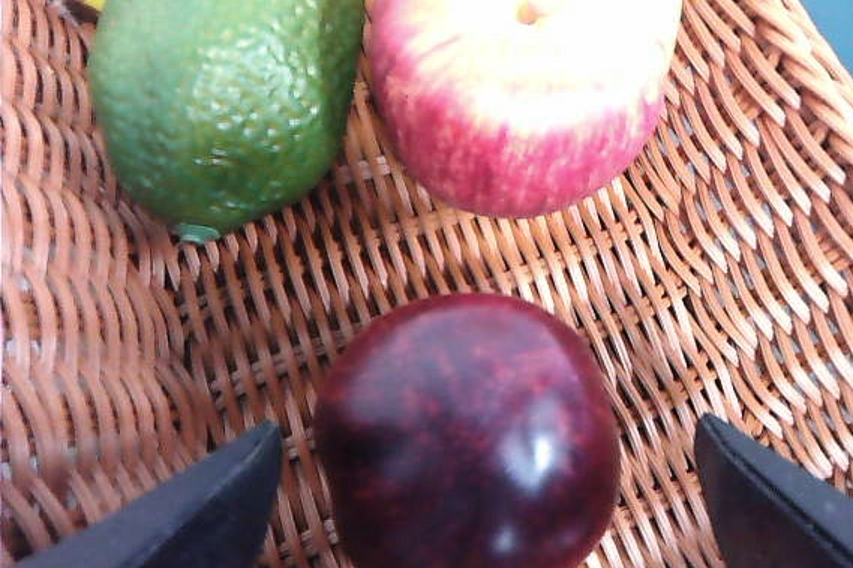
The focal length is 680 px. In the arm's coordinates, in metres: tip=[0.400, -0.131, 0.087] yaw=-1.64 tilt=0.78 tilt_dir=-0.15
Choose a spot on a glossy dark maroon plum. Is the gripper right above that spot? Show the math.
Glossy dark maroon plum: pixel (468, 451)
Spot straight below the gripper: (496, 437)
Gap right in the picture: about -0.005 m
Gap up in the picture: about -0.004 m
Picture right, in the arm's axes = (cos(yaw), sin(yaw)) = (cos(-1.64), sin(-1.64)) = (-0.069, -0.998)
Picture up, in the arm's axes = (-sin(yaw), cos(yaw)) = (0.998, -0.069)
Move = gap right * picture right + gap up * picture up = -0.005 * (-0.069, -0.998) + (-0.004) * (0.998, -0.069) = (-0.004, 0.005) m
Target = tip + move = (0.400, -0.131) + (-0.004, 0.005) = (0.396, -0.126) m
Length of the move = sqrt((-0.004)^2 + 0.005^2) = 0.006 m
Lined up (within 0.02 m)? 0.006 < 0.02, so yes
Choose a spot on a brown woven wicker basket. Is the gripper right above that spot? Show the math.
Brown woven wicker basket: pixel (780, 286)
Spot straight below the gripper: (496, 437)
Gap right in the picture: about 0.072 m
Gap up in the picture: about 0.042 m
Picture right, in the arm's axes = (cos(yaw), sin(yaw)) = (cos(-1.64), sin(-1.64)) = (-0.069, -0.998)
Picture up, in the arm's axes = (-sin(yaw), cos(yaw)) = (0.998, -0.069)
Move = gap right * picture right + gap up * picture up = 0.072 * (-0.069, -0.998) + 0.042 * (0.998, -0.069) = (0.037, -0.075) m
Target = tip + move = (0.400, -0.131) + (0.037, -0.075) = (0.437, -0.206) m
Length of the move = sqrt(0.037^2 + (-0.075)^2) = 0.084 m
Lined up (within 0.02 m)? 0.084 >= 0.02, so no
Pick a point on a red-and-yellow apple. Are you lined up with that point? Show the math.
Red-and-yellow apple: pixel (523, 56)
Spot straight below the gripper: (496, 437)
Gap right in the picture: about 0.004 m
Gap up in the picture: about 0.069 m
Picture right, in the arm's axes = (cos(yaw), sin(yaw)) = (cos(-1.64), sin(-1.64)) = (-0.069, -0.998)
Picture up, in the arm's axes = (-sin(yaw), cos(yaw)) = (0.998, -0.069)
Move = gap right * picture right + gap up * picture up = 0.004 * (-0.069, -0.998) + 0.069 * (0.998, -0.069) = (0.069, -0.009) m
Target = tip + move = (0.400, -0.131) + (0.069, -0.009) = (0.469, -0.140) m
Length of the move = sqrt(0.069^2 + (-0.009)^2) = 0.070 m
Lined up (within 0.02 m)? 0.070 >= 0.02, so no
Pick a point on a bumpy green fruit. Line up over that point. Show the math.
Bumpy green fruit: pixel (227, 62)
Spot straight below the gripper: (496, 437)
Gap right in the picture: about -0.055 m
Gap up in the picture: about 0.073 m
Picture right, in the arm's axes = (cos(yaw), sin(yaw)) = (cos(-1.64), sin(-1.64)) = (-0.069, -0.998)
Picture up, in the arm's axes = (-sin(yaw), cos(yaw)) = (0.998, -0.069)
Move = gap right * picture right + gap up * picture up = -0.055 * (-0.069, -0.998) + 0.073 * (0.998, -0.069) = (0.077, 0.050) m
Target = tip + move = (0.400, -0.131) + (0.077, 0.050) = (0.477, -0.081) m
Length of the move = sqrt(0.077^2 + 0.050^2) = 0.092 m
Already lined up (within 0.02 m)? 0.092 >= 0.02, so no
